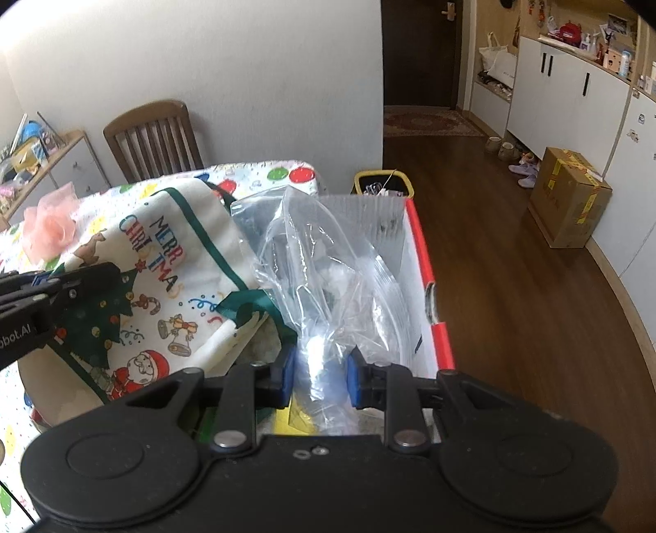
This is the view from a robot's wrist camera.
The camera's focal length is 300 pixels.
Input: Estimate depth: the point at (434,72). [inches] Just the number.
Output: 83.6
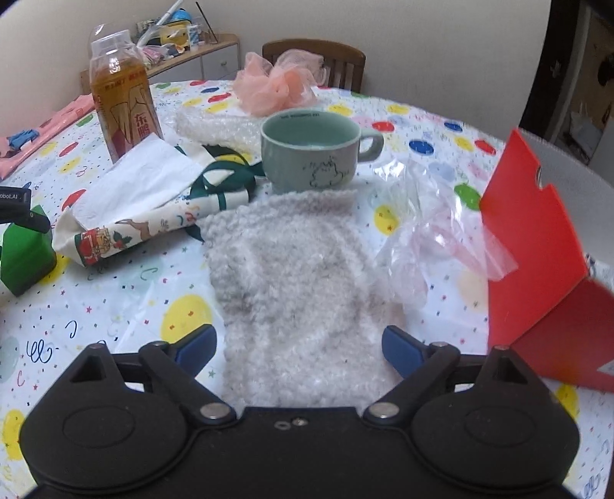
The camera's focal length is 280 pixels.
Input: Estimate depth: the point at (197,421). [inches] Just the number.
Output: 2.0
